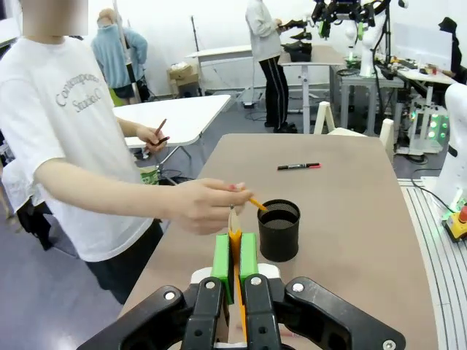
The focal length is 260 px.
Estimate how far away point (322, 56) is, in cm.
222.8
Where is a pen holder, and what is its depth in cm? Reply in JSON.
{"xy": [273, 248], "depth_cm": 49.8}
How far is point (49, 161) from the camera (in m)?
0.40
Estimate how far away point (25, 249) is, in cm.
192.2
